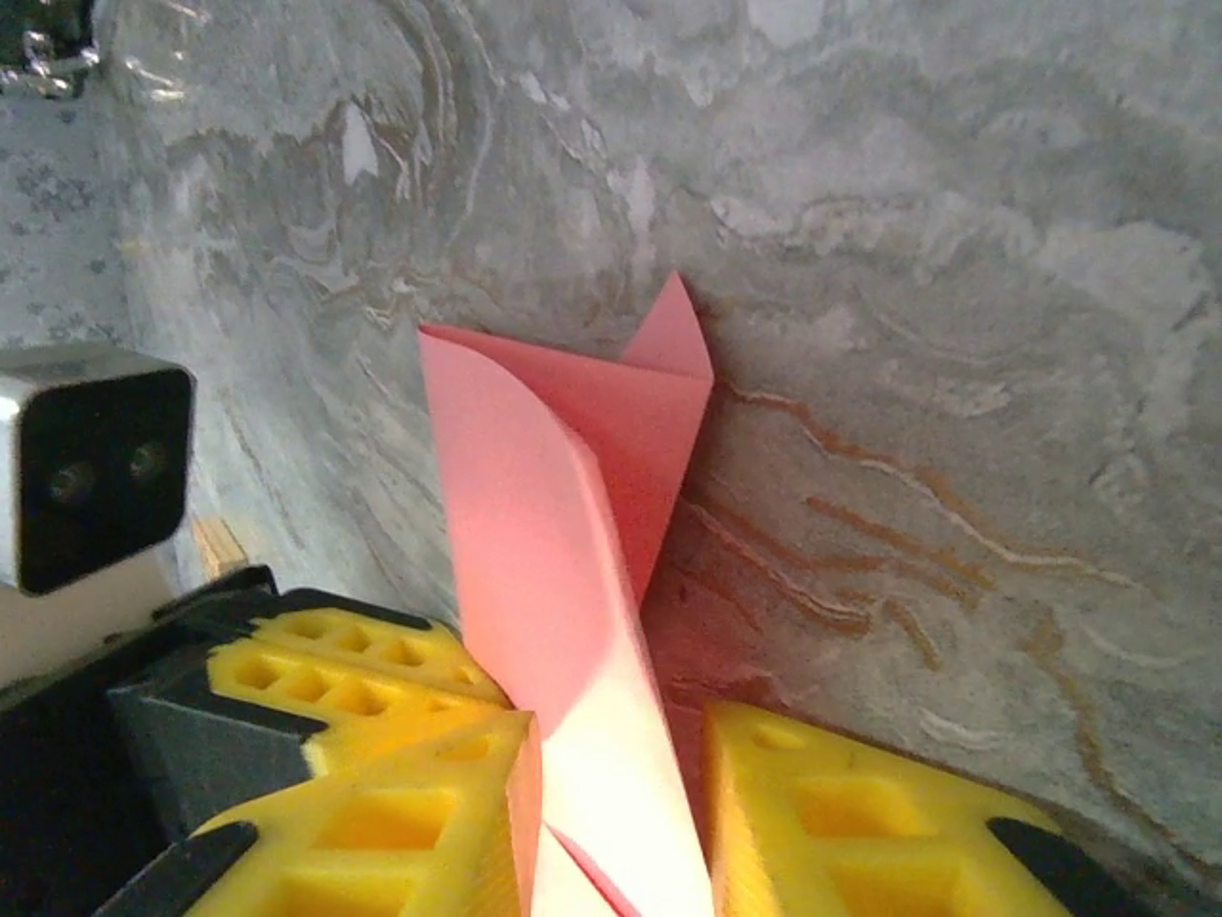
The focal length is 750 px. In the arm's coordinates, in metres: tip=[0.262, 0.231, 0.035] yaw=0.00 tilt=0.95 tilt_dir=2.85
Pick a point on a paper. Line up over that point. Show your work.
Paper: pixel (562, 447)
Where the gripper would land: (737, 689)
Offset right in the image ≈ -0.030 m
Offset up in the image ≈ 0.032 m
Image right, in the arm's axes = (cos(yaw), sin(yaw)) = (cos(0.00), sin(0.00)) = (1.000, 0.000)
Image up, in the arm's axes = (-sin(yaw), cos(yaw)) = (0.000, 1.000)
Move = offset right × image right + offset up × image up = -0.030 × (1.000, 0.000) + 0.032 × (0.000, 1.000) = (-0.030, 0.032) m
New position = tip + move = (0.262, 0.231) + (-0.030, 0.032) = (0.232, 0.263) m
Distance to move = √((-0.030)² + 0.032²) = 0.044 m
Lined up already (within 0.02 m)? 0.044 ≥ 0.02, so no
